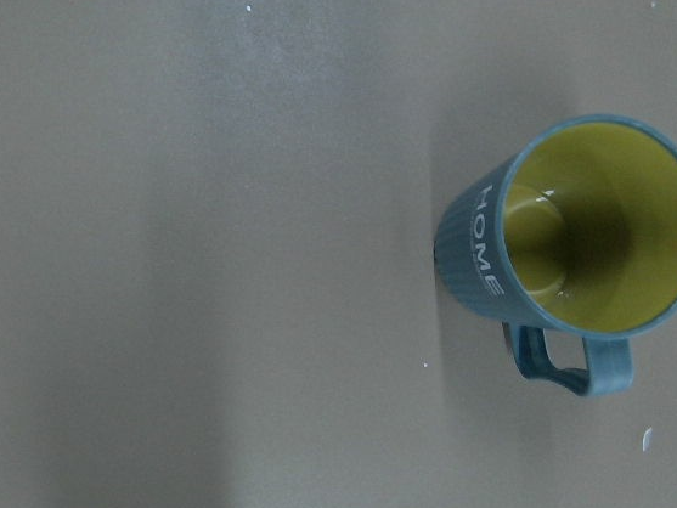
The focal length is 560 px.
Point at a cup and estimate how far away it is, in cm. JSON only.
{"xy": [568, 240], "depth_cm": 30.3}
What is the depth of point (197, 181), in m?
0.300
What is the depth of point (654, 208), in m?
0.234
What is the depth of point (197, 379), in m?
0.298
